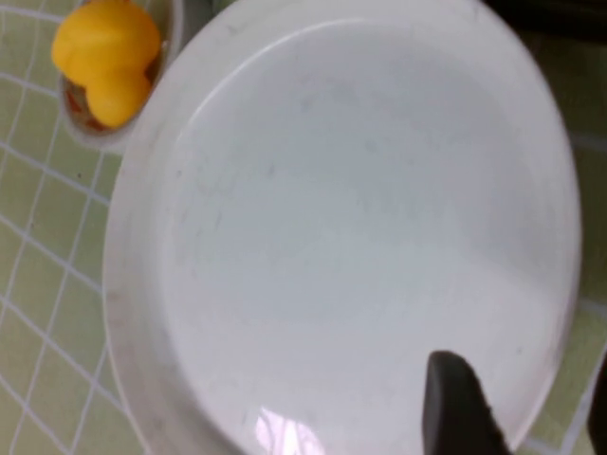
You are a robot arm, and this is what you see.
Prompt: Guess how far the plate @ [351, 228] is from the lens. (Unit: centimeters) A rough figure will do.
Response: Approximately 20 centimeters.

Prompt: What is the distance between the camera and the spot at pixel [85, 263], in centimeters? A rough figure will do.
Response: Approximately 29 centimeters.

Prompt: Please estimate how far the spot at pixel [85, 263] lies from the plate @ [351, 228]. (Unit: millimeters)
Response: Approximately 153 millimeters.

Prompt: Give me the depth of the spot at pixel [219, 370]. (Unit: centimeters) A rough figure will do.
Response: Approximately 23 centimeters.

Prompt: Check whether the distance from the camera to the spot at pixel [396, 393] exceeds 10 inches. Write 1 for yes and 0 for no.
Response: 0

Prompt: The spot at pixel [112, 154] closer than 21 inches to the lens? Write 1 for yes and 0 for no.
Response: 1

